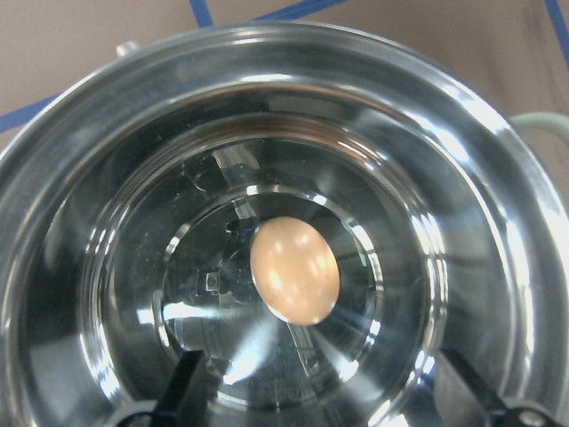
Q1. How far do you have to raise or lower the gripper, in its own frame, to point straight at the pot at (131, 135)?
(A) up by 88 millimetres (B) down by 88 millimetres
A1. A

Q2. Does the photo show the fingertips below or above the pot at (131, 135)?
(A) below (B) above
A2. A

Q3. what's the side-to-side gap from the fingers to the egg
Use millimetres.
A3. left by 7 millimetres

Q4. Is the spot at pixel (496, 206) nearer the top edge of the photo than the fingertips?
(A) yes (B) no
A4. A

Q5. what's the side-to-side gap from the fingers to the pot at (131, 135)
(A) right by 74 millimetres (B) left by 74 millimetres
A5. B

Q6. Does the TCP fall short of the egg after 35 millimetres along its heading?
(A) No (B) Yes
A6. B

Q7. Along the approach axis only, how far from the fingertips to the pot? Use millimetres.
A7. 12 millimetres

